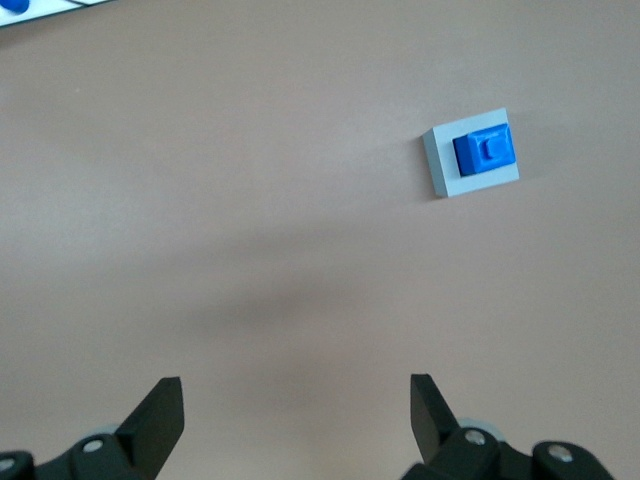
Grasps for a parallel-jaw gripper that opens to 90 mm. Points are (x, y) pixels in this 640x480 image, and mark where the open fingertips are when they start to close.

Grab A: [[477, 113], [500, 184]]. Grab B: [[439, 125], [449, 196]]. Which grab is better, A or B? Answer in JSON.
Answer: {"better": "A", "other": "misses"}

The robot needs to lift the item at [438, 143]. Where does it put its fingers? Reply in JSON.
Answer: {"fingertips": [[479, 112], [496, 186]]}

